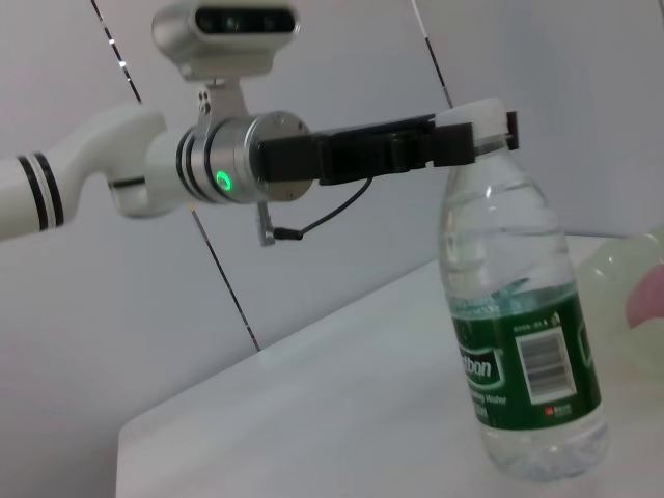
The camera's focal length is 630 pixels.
In this image, pixel column 320, row 283 is behind pixel column 199, row 436 by roughly 0.224 m.
The range from the camera to pixel column 487, row 176 is 0.311 m.
From the viewpoint of this photo, pixel column 605, row 111 is 0.643 m away.
Pixel column 52, row 470 sits 0.818 m from the camera.
